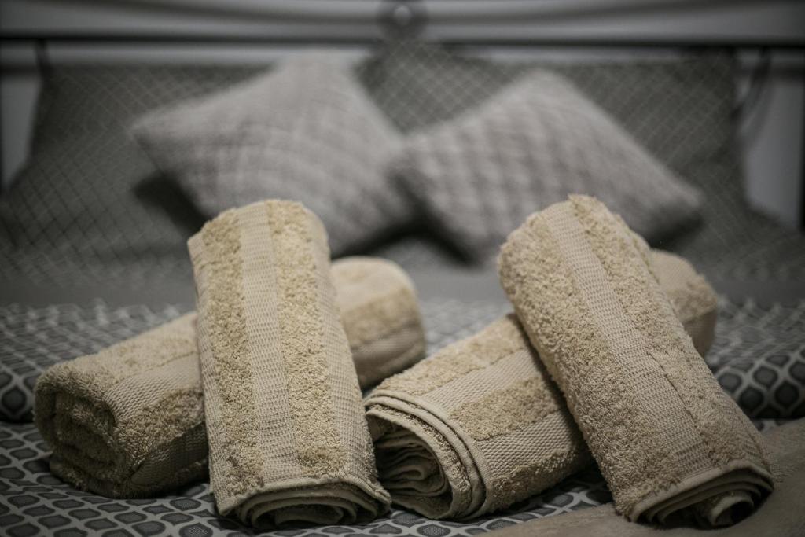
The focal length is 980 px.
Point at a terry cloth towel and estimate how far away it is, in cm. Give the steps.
Position in the image: (160, 390)
Edges: (51, 447), (414, 299)
Apparent size = sqrt((414 - 51)**2 + (447 - 299)**2) = 392 px
Actual size ~ 37.4 cm
Depth = focal length * actual size / apparent size = 980 * 37.4 / 392 = 93.5 cm
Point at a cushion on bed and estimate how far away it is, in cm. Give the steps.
Position in the image: (537, 165)
Edges: (395, 160), (696, 192)
Apparent size = sqrt((696 - 395)**2 + (192 - 160)**2) = 303 px
Actual size ~ 47.0 cm
Depth = focal length * actual size / apparent size = 980 * 47.0 / 303 = 152.0 cm
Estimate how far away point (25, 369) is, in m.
1.04
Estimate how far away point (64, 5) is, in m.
1.80
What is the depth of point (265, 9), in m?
1.84
